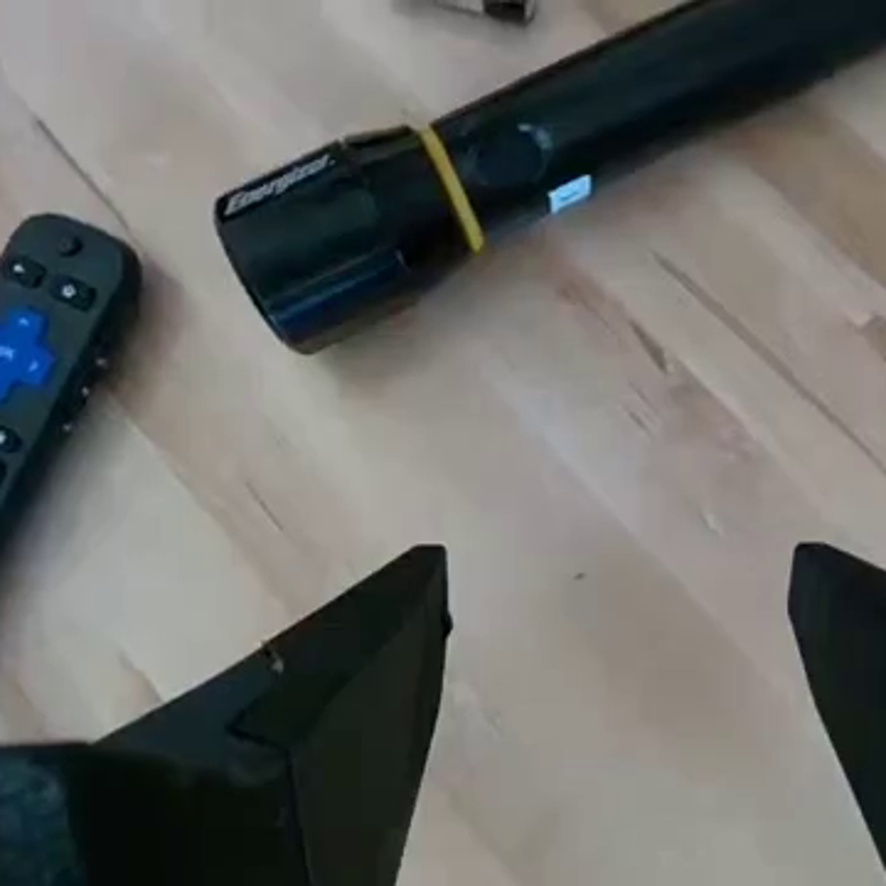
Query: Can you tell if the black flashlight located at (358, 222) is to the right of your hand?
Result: no
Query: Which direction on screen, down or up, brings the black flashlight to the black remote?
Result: down
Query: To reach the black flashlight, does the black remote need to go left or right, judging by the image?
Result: right
